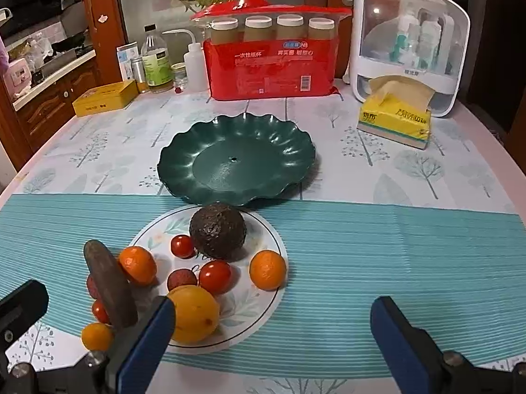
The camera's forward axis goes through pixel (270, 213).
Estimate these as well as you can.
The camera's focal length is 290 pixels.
Where in 3D space is the avocado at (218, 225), relative to the camera? Use the camera axes x right, y down, z forward and give the answer in centimeters.

-5.5, 0.4, 28.6

